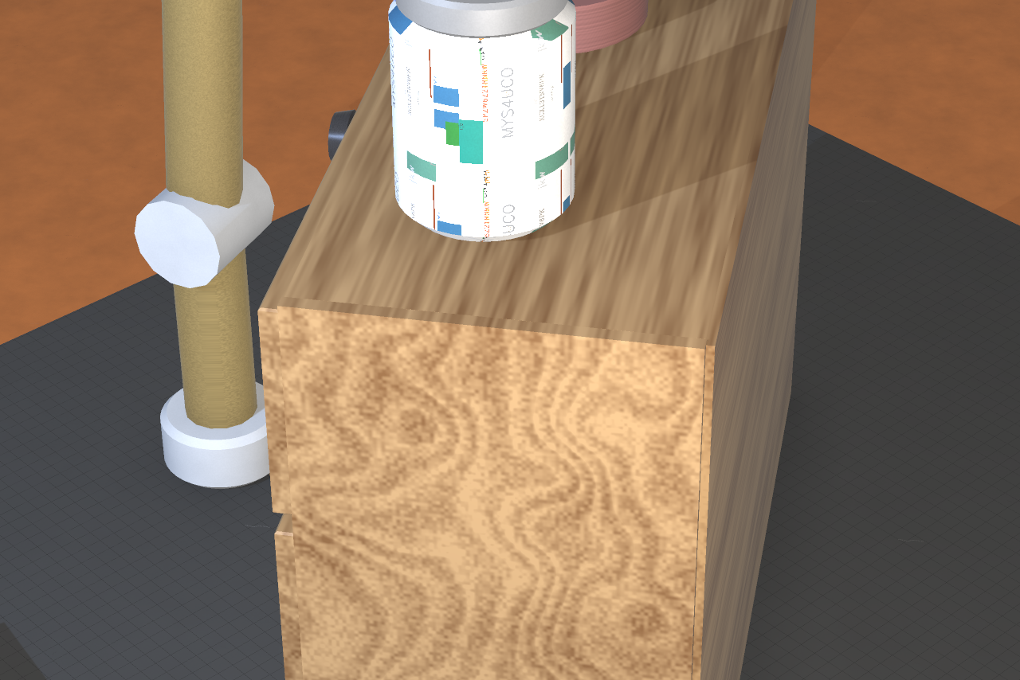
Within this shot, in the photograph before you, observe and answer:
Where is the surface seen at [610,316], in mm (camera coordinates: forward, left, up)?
(1021, -39, 9)

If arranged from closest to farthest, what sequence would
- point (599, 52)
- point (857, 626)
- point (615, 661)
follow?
point (615, 661) → point (599, 52) → point (857, 626)

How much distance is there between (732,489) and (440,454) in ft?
0.58

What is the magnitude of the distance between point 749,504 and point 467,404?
0.30 meters

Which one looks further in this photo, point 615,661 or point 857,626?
point 857,626

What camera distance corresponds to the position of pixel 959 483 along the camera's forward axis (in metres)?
1.50

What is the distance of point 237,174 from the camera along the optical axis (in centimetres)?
141.1

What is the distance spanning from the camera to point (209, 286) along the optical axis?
1.44m

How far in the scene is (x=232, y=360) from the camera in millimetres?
1471

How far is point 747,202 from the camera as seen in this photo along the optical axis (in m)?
1.09

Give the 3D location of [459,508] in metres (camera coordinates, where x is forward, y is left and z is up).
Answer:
(1.067, 0.021, -0.069)

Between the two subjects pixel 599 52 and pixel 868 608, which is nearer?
pixel 599 52

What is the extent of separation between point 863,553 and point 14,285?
161.6cm

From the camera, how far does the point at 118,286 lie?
287.2cm

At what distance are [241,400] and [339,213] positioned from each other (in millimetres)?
421

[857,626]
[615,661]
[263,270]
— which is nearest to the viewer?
[615,661]

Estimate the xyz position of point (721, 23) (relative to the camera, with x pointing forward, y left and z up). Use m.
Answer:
(1.226, -0.100, 0.149)

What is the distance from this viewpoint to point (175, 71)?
1.36m

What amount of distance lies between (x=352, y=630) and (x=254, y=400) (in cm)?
40.6

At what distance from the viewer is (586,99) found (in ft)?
3.82

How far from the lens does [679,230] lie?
1.07 meters

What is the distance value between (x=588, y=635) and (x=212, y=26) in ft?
1.40
